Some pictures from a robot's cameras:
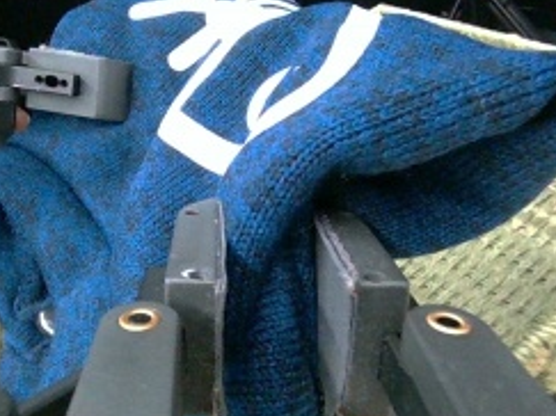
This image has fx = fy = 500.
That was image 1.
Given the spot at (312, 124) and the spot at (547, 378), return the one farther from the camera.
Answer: the spot at (547, 378)
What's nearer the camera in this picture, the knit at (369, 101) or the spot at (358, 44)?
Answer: the knit at (369, 101)
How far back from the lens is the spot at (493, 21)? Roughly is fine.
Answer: about 1359mm
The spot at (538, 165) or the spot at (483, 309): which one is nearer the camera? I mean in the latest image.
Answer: the spot at (538, 165)
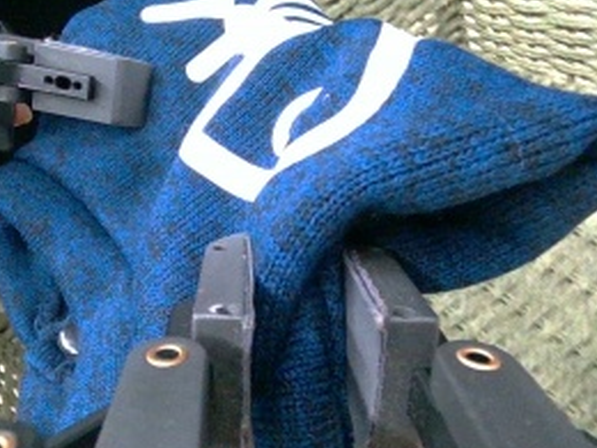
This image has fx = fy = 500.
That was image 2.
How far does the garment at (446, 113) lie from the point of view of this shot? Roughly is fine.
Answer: about 88mm
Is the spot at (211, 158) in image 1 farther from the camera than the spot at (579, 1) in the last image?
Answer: nope
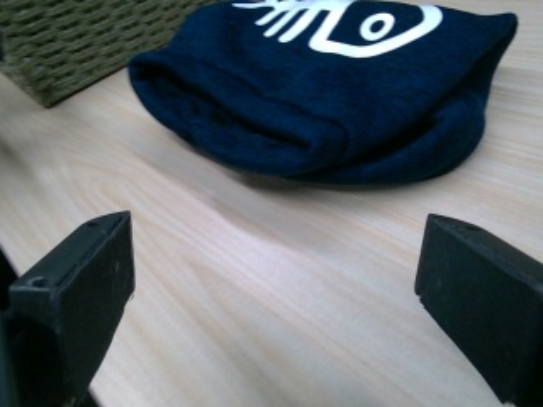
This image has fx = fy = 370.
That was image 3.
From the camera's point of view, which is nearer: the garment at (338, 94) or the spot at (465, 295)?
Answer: the spot at (465, 295)
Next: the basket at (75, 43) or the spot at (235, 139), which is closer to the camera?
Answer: the spot at (235, 139)
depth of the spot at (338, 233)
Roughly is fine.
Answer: about 182mm
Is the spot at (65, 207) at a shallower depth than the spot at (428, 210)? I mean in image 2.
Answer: nope
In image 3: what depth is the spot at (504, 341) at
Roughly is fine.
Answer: about 73mm
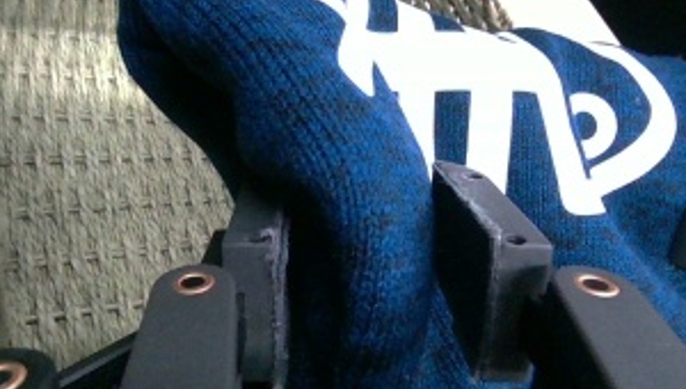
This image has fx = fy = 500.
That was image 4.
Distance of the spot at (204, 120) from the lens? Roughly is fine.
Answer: about 104mm
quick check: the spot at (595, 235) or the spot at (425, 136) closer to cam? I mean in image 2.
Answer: the spot at (425, 136)
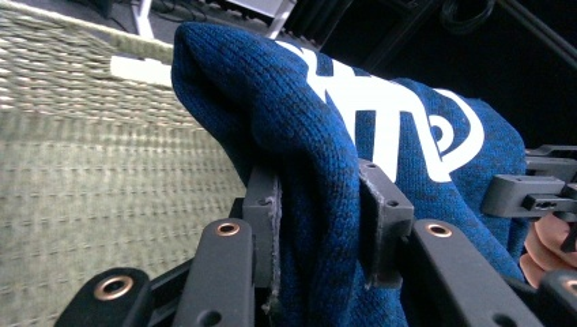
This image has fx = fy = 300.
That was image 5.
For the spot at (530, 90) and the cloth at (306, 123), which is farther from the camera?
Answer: the spot at (530, 90)
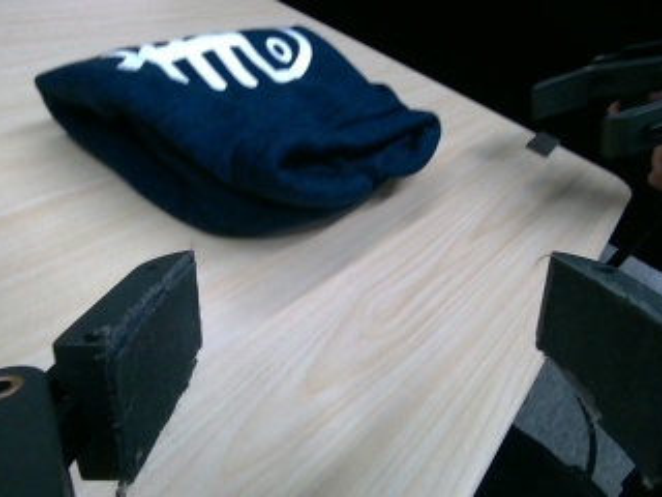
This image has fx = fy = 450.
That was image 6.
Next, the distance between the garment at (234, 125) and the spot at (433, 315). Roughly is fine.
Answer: about 139mm
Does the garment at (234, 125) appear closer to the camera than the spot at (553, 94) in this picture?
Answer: yep
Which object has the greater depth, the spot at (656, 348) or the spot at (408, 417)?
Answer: the spot at (408, 417)
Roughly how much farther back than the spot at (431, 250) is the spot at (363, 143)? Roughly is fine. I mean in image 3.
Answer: about 91mm
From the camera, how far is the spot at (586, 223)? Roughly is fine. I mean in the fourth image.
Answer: about 134mm
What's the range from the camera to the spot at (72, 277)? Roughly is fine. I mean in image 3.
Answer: about 62mm
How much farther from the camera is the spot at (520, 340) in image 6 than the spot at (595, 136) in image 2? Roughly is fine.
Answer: 134mm
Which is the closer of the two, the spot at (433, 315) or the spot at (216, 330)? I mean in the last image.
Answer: the spot at (216, 330)
